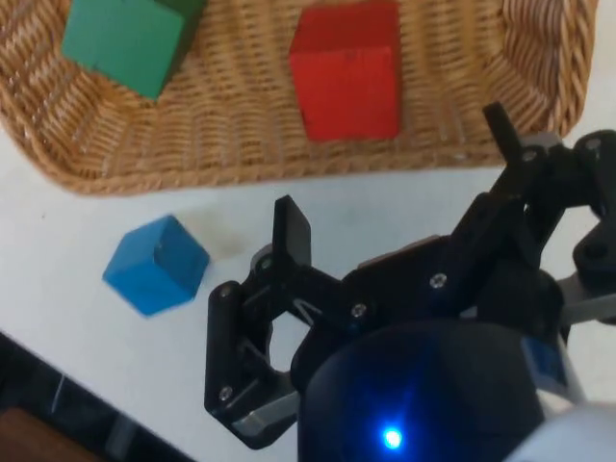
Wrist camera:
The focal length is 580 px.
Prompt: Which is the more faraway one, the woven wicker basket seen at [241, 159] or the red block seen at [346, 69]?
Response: the woven wicker basket

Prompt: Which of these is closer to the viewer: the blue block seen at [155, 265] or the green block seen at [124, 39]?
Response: the green block

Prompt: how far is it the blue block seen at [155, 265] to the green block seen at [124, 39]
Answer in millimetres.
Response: about 170 millimeters

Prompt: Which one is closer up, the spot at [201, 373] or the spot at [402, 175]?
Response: the spot at [402, 175]

